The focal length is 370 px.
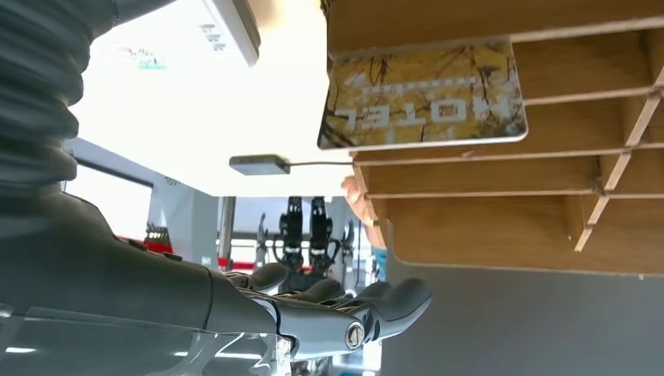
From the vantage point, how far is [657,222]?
19.7cm

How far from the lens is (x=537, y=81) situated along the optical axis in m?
0.132

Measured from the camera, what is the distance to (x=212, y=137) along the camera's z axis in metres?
0.433

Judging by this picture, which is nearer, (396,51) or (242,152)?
(396,51)

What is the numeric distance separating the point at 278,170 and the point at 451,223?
313mm

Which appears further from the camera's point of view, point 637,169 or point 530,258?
point 530,258

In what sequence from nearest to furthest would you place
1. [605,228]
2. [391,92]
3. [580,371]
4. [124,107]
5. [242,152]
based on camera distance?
[391,92] → [605,228] → [580,371] → [124,107] → [242,152]

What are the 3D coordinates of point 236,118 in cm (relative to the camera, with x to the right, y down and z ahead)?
(-9.8, -7.1, 37.7)

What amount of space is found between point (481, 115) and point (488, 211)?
0.448 ft

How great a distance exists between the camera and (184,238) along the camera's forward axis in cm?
149.3

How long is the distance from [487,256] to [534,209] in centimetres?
3.9

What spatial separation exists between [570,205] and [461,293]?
13.6 centimetres

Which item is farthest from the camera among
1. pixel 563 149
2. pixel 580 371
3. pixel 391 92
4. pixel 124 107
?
pixel 124 107

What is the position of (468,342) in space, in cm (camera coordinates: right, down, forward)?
(11.0, 12.5, 29.6)

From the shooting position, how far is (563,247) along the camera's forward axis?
0.205 m

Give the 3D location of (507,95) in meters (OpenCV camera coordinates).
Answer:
(0.049, -0.026, 0.103)

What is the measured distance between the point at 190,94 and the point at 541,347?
361 mm

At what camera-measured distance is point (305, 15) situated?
227mm

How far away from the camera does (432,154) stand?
0.531 ft

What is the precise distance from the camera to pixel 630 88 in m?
0.122

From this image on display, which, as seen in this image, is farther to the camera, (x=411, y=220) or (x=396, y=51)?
(x=411, y=220)

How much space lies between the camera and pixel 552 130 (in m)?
0.149

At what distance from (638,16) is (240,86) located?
0.879ft
